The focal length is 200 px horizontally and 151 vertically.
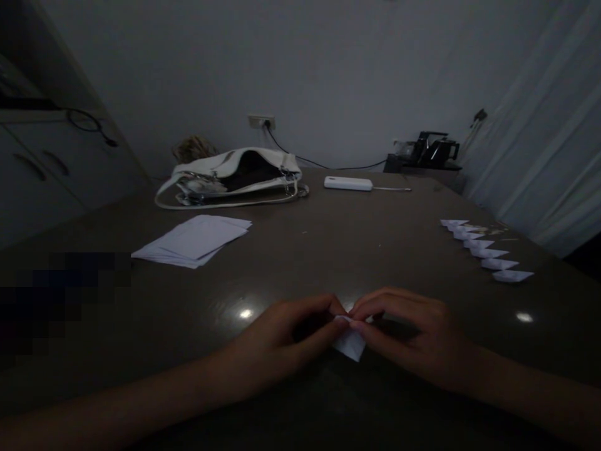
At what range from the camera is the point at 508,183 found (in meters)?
0.921

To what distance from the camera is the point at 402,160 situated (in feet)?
3.940

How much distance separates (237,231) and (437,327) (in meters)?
0.339

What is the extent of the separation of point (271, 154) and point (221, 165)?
0.427 ft

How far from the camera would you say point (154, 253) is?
335 millimetres

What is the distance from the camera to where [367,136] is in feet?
4.348

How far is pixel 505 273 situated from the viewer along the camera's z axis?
0.252 m

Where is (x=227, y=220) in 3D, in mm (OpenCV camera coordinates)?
(-138, -13, 429)

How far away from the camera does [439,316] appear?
0.437 feet

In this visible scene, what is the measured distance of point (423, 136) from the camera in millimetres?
1159

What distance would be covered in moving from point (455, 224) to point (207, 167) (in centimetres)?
63.2

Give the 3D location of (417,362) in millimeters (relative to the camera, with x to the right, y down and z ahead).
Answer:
(88, 138, 135)

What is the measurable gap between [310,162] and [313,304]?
58.44 inches

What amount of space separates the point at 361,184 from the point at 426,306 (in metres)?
0.527

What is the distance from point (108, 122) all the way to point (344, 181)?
1174 millimetres

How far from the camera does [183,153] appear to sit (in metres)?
1.335

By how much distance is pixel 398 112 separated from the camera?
1.201 metres

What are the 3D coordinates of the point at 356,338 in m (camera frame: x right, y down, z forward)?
(0.050, 0.134, 0.170)
